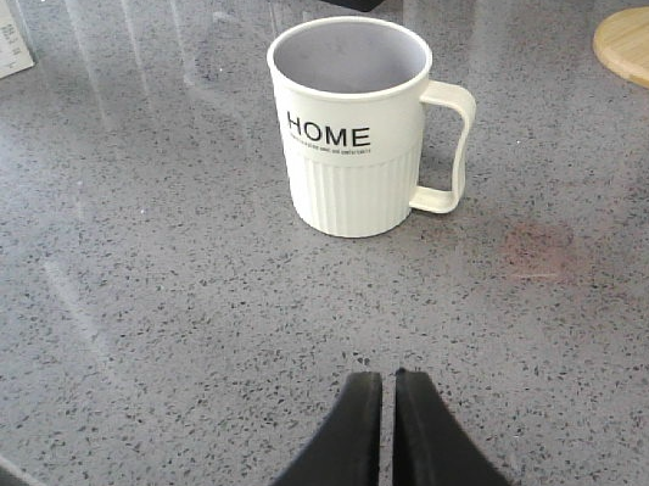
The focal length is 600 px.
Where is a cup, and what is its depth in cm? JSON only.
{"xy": [353, 84], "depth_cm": 35.9}
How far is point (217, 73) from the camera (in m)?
0.461
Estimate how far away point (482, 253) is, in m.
0.346
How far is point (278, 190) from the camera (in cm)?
37.7
